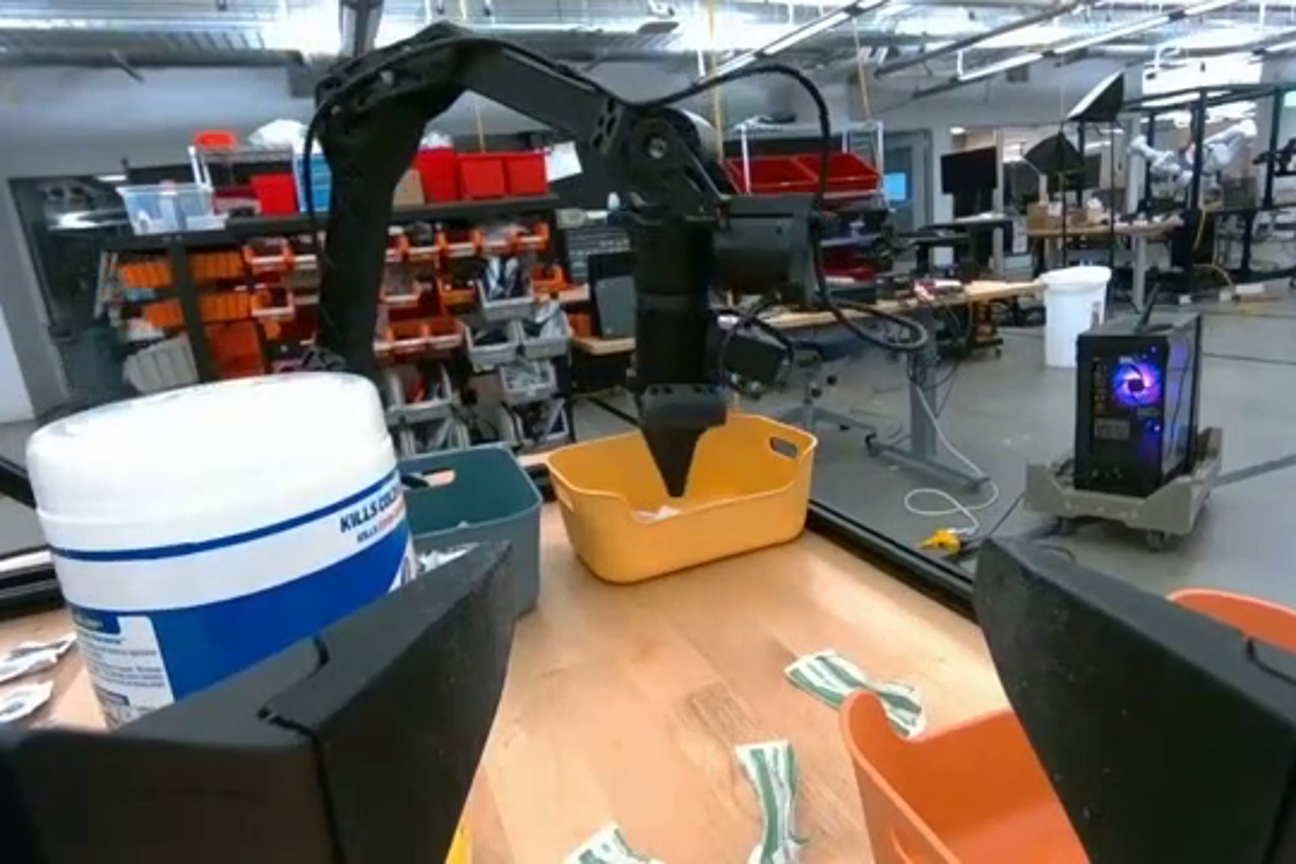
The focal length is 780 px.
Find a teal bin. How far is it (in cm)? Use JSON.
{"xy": [476, 505], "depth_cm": 68.0}
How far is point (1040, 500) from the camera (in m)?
2.539
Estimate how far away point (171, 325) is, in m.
2.097
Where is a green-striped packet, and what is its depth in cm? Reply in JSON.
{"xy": [822, 673], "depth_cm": 44.0}
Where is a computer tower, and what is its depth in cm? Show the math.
Pixel: (1136, 363)
Endpoints: (1133, 495), (1140, 332)
Span in pixels = √((1140 - 1133)² + (495 - 332)²) = 163 px
Actual span ≈ 50.0 cm
Depth = focal length × actual span / span in pixels = 780 × 50.0 / 163 = 239.3 cm
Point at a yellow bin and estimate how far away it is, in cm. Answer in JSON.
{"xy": [742, 507], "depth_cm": 59.0}
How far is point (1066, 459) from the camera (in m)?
2.539
